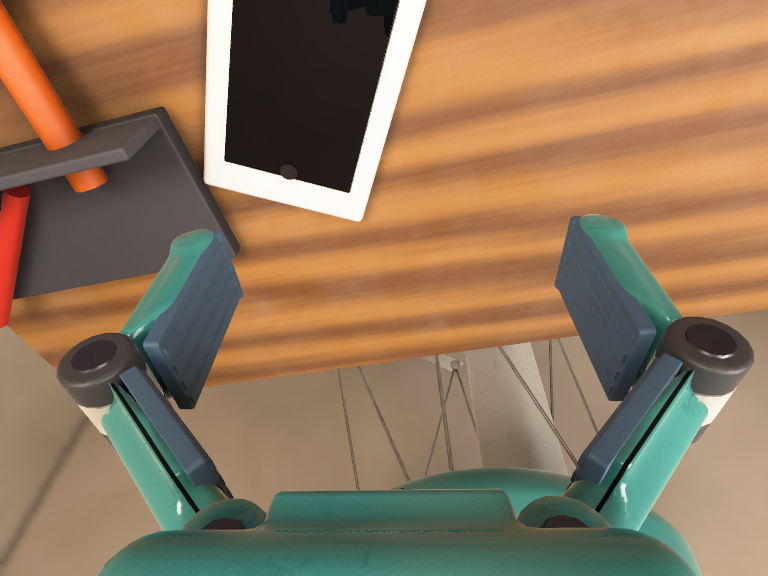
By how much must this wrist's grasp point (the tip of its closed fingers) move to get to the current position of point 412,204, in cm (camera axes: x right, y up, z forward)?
(1.9, 5.4, 21.7)

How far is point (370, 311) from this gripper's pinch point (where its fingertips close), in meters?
0.295

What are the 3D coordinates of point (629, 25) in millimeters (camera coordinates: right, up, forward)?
(144, 154, 270)

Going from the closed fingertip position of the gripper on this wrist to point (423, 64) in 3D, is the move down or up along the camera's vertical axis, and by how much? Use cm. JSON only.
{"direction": "up", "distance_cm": 13.0}

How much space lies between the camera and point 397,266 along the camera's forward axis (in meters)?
0.393

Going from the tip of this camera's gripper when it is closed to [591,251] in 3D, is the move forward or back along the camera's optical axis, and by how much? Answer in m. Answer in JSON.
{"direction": "back", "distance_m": 0.023}

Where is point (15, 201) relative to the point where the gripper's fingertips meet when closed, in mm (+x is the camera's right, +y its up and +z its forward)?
(-263, 51, 188)

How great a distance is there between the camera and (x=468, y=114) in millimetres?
307

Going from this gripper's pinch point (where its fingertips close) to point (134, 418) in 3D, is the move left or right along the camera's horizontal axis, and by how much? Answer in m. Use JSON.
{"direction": "left", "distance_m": 0.048}

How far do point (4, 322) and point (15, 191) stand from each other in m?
0.153

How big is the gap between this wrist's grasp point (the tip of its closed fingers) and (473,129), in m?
0.211

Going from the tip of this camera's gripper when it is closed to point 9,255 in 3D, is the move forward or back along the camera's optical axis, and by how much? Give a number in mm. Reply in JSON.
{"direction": "forward", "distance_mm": 221}

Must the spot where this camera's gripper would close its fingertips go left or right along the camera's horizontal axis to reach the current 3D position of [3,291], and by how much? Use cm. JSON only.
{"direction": "left", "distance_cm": 31.9}

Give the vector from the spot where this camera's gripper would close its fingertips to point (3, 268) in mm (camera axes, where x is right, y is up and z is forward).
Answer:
(-304, 6, 229)

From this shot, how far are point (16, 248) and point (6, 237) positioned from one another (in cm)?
1.4

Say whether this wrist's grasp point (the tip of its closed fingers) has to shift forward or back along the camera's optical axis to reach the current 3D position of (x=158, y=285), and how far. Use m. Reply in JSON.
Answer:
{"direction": "back", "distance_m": 0.024}

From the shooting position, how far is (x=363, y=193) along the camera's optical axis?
0.338 metres

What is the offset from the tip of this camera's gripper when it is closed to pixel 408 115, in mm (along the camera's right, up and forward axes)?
(13, 106, 172)

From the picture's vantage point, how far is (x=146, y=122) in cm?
28.8
